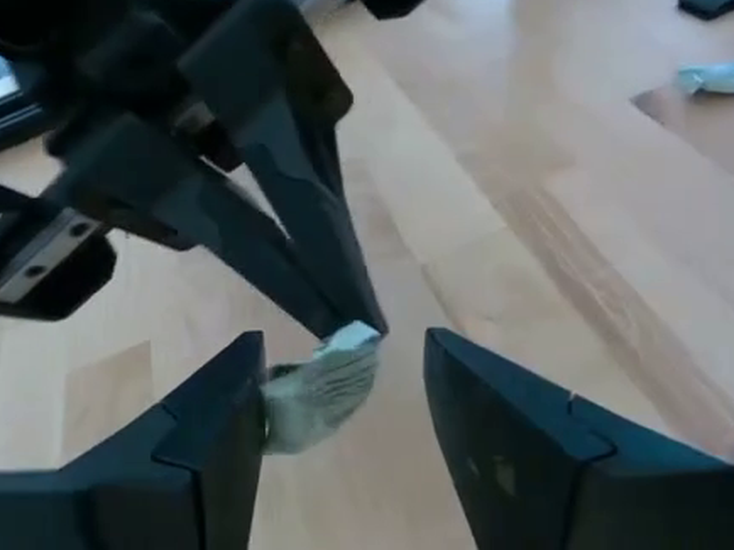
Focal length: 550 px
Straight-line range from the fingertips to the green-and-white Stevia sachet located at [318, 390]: 1 cm.
